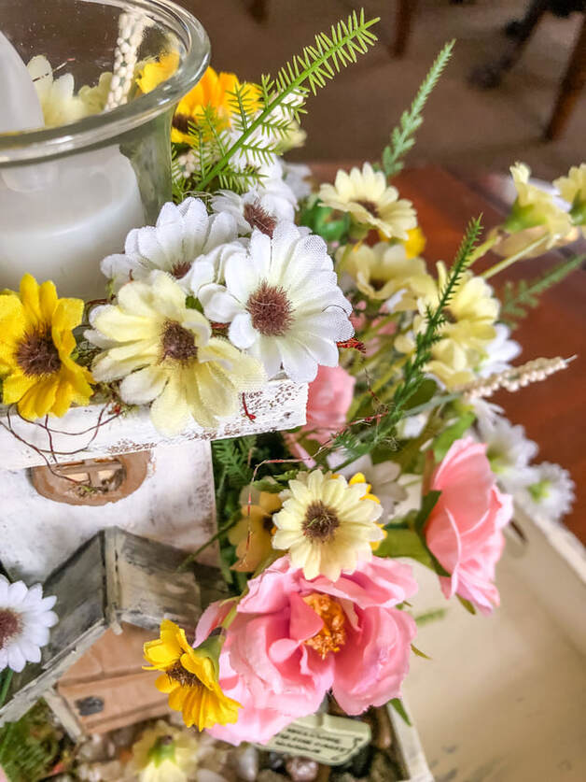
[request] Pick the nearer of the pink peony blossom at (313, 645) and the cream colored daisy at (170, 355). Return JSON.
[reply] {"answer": "cream colored daisy"}
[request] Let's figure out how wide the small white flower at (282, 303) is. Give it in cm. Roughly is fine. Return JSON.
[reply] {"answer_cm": 4}
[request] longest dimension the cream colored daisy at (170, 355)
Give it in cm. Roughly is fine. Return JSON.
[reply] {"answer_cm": 4}
